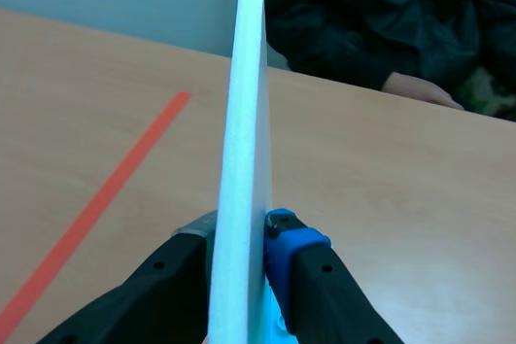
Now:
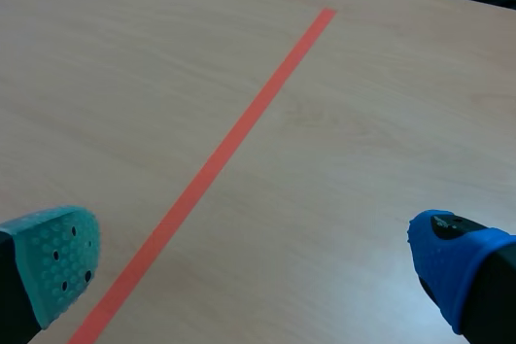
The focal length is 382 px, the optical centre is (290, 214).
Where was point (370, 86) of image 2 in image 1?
hidden
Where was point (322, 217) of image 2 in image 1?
out of view
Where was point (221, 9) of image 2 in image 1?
[60, 94]
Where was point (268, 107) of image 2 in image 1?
[104, 213]
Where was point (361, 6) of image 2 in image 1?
[220, 88]
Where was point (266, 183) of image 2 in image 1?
hidden
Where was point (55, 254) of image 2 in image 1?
out of view
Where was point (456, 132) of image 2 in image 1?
[317, 228]
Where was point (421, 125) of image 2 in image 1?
hidden
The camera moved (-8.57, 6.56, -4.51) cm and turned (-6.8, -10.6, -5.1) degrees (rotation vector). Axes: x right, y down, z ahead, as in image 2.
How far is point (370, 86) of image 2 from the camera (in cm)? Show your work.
Same point in image 1: hidden, so can't triangulate
Depth ≈ 46.2 cm
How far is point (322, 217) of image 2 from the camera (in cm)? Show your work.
Same point in image 1: out of view, so can't triangulate
Depth ≈ 37.4 cm
